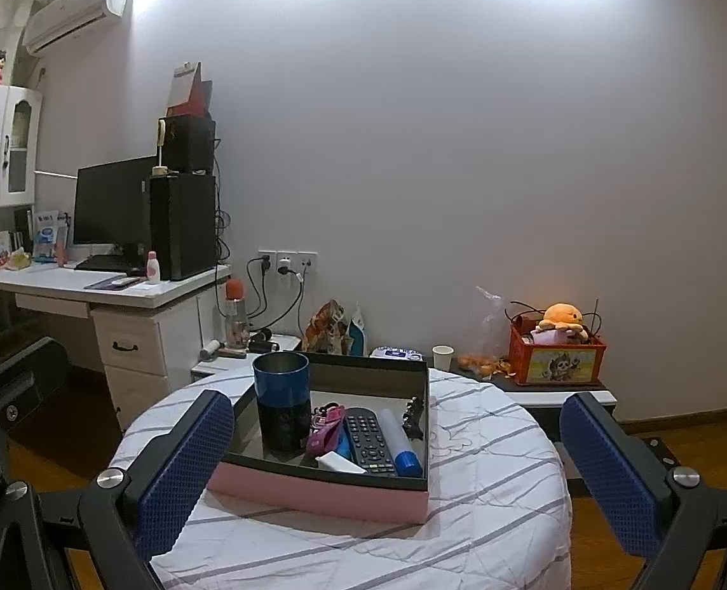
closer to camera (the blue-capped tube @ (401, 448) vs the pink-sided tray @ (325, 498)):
The pink-sided tray
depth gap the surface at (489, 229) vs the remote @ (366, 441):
901 millimetres
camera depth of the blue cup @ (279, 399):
412 millimetres
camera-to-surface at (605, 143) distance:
1197 millimetres
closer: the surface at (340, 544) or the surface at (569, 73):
The surface at (340, 544)
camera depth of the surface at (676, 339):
1321 millimetres
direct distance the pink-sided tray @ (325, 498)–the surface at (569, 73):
1540 millimetres
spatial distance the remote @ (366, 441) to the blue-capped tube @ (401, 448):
45 millimetres
